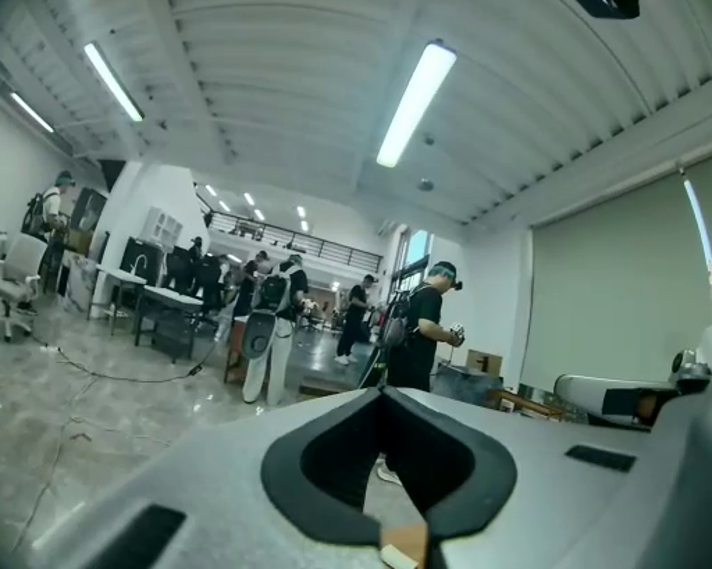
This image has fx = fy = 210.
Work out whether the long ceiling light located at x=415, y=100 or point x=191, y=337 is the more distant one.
Point x=191, y=337 is the farther one.
